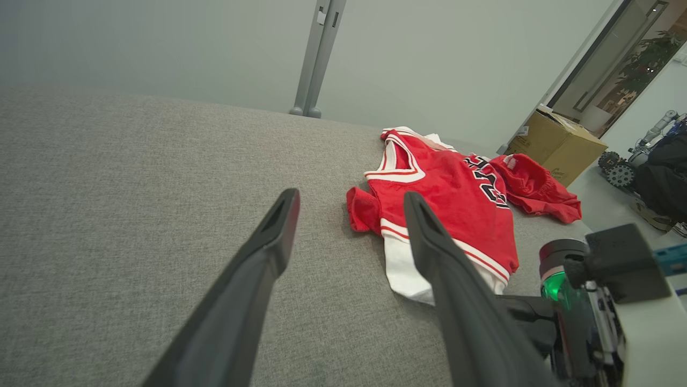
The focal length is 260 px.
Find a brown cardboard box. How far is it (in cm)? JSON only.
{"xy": [559, 144], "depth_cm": 93.5}
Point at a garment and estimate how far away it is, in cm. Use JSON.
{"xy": [457, 180], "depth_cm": 33.3}
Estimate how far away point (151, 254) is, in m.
0.175
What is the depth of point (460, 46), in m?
0.732
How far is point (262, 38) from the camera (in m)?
0.559
